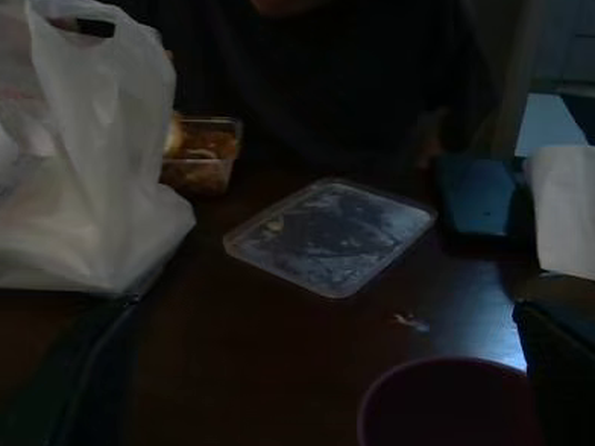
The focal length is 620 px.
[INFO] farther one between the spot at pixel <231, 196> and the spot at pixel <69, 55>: The spot at pixel <231, 196>
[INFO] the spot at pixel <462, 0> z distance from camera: 78.2 cm
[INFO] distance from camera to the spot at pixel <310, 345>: 37.5 cm
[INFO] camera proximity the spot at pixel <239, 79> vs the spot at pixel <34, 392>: The spot at pixel <34, 392>
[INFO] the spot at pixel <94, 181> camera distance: 38.2 cm
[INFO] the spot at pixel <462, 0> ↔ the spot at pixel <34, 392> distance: 80.3 cm
